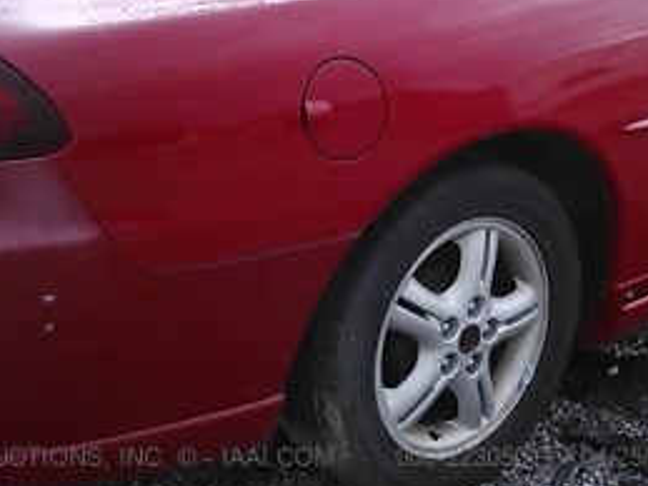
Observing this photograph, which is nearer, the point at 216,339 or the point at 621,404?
the point at 216,339

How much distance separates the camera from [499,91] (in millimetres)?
2363

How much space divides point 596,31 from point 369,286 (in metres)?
0.71

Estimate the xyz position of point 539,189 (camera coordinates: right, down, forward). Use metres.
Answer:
(0.42, -0.10, 2.55)

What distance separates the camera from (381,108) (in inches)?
86.7

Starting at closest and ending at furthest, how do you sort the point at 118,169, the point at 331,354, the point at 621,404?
the point at 118,169
the point at 331,354
the point at 621,404

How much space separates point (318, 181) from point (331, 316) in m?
0.28

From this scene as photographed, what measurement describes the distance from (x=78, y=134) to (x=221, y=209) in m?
0.26

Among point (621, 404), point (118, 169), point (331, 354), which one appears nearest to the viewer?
point (118, 169)

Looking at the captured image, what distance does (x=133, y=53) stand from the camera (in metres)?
1.98

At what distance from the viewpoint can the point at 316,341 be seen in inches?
91.4

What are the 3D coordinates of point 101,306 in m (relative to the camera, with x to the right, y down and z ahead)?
(-0.33, 0.09, 2.01)

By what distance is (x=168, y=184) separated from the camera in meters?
2.01

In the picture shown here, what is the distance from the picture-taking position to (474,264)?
2494 millimetres

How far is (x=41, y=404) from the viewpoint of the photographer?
2052mm

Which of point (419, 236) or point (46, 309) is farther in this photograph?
point (419, 236)

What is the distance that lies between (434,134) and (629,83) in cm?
55

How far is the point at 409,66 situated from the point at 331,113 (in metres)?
0.18

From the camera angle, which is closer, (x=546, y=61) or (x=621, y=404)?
(x=546, y=61)

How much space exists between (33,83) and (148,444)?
635 millimetres

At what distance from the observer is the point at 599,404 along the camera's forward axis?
3.01 meters

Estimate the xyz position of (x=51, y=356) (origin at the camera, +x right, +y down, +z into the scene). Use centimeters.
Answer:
(-41, 17, 201)

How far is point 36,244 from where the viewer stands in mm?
1926
